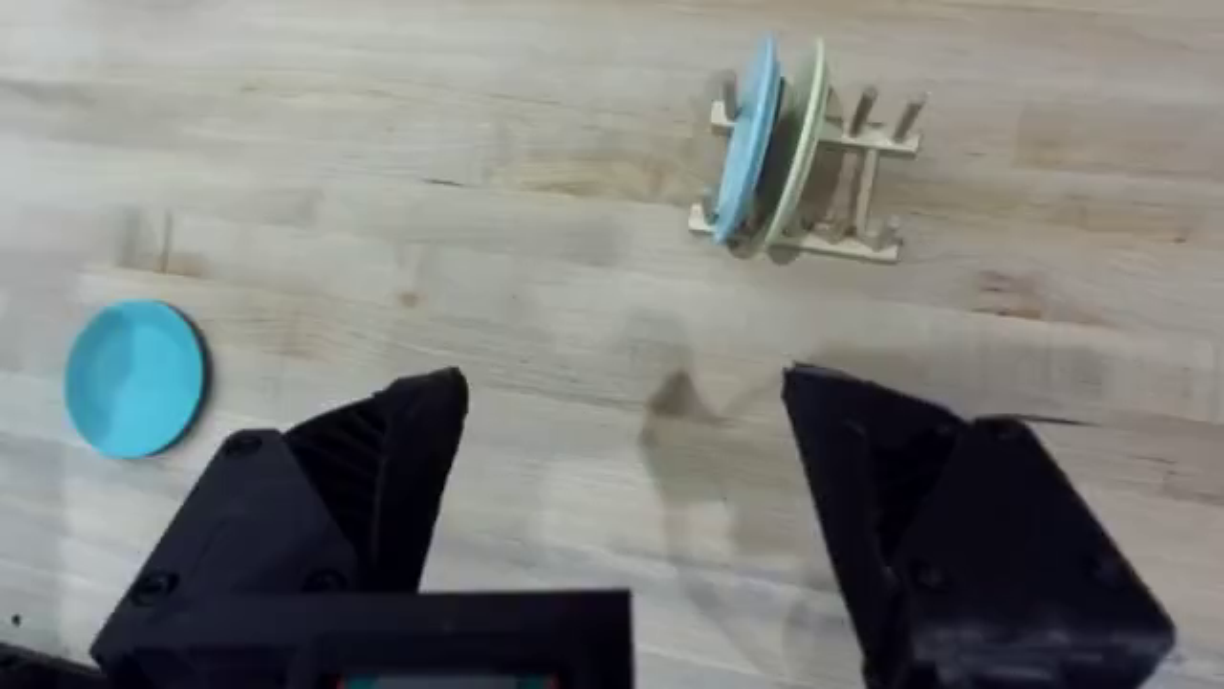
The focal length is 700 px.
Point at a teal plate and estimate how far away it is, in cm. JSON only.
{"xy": [132, 376], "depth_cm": 51.6}
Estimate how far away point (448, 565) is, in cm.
46.5
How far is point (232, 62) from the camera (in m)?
0.53
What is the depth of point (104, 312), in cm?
52.5
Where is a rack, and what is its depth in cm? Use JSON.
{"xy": [823, 182], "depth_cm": 44.1}
